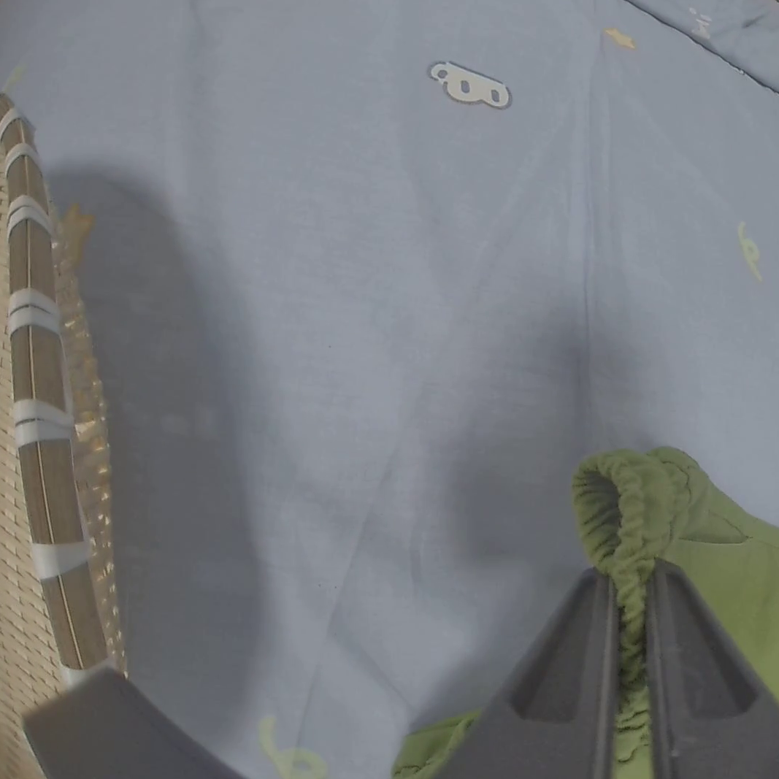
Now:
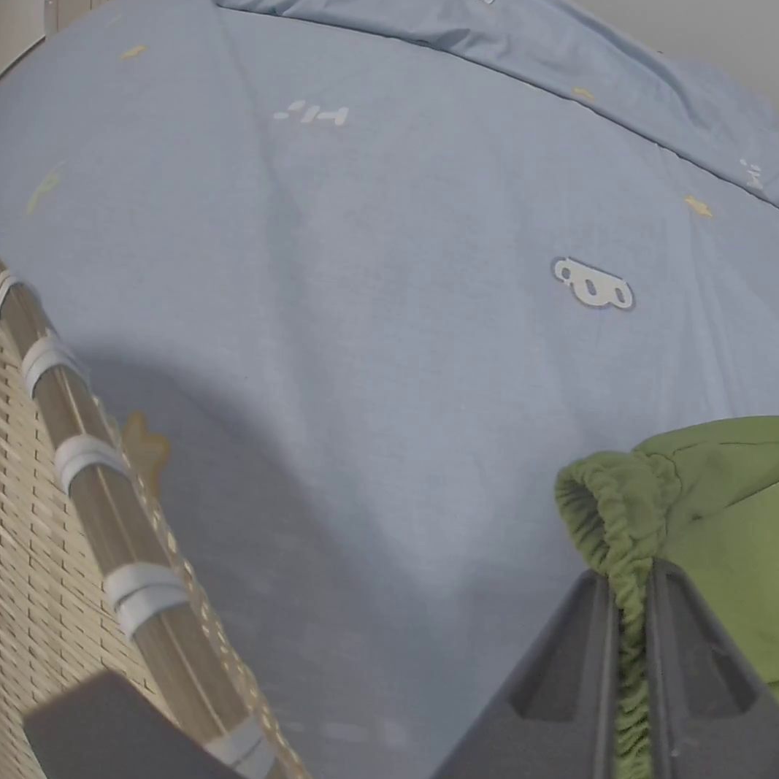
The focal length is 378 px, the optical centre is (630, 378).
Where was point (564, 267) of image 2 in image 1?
[442, 69]
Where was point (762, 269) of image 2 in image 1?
[681, 104]
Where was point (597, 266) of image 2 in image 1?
[478, 71]
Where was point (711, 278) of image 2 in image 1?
[610, 98]
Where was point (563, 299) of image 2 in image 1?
[433, 94]
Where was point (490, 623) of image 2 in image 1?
[301, 341]
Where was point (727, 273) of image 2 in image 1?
[633, 98]
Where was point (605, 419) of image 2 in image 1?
[447, 190]
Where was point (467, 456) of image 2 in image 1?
[310, 207]
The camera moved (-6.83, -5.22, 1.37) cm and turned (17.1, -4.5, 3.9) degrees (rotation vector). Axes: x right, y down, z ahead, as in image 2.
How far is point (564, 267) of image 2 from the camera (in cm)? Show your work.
In image 1: (442, 69)
Lens distortion: too large to triangulate
Depth by eye ≈ 21.0 cm
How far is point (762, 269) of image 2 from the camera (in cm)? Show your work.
In image 1: (681, 104)
Lens distortion: too large to triangulate
Depth by eye ≈ 34.8 cm
